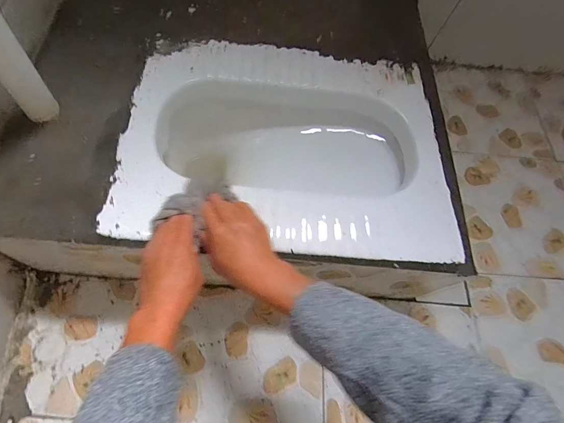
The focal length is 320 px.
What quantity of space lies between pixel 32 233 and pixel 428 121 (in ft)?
2.206

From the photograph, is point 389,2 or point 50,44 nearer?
point 50,44

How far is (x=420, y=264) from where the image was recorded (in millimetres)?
503

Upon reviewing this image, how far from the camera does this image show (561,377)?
0.655 m

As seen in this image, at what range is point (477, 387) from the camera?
0.259 m

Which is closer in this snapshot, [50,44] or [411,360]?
[411,360]

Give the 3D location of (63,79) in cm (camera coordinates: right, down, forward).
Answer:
(-37.5, -22.6, 51.2)

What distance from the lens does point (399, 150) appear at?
62.7 cm

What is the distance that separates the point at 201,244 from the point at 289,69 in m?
0.387

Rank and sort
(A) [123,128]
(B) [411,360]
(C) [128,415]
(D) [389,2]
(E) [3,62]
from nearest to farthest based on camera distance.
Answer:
(C) [128,415] < (B) [411,360] < (E) [3,62] < (A) [123,128] < (D) [389,2]

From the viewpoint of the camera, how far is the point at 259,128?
641mm

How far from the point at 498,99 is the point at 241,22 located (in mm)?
792

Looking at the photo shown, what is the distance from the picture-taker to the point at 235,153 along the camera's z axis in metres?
0.647

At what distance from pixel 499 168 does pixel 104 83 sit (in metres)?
0.896

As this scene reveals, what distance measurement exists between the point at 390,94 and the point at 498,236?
419 millimetres

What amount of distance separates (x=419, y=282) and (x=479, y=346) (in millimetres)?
156

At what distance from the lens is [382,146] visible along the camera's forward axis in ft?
2.062

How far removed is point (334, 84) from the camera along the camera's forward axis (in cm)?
64.7

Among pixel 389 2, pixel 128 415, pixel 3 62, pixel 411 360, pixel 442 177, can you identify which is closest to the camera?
pixel 128 415

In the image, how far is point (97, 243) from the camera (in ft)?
1.389

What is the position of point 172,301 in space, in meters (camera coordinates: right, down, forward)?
(-0.116, 0.095, 0.327)

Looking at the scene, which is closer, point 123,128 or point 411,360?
point 411,360

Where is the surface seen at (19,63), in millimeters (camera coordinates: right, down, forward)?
(-366, -206, 410)
